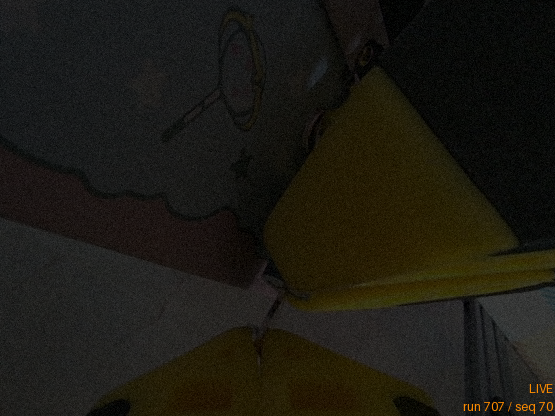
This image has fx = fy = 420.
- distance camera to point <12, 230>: 16.4 centimetres
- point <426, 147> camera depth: 6.7 centimetres
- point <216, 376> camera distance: 7.1 centimetres
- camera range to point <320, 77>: 9.8 centimetres
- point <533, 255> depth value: 6.9 centimetres
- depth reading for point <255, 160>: 8.7 centimetres
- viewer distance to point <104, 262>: 19.0 centimetres
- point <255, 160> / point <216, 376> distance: 4.2 centimetres
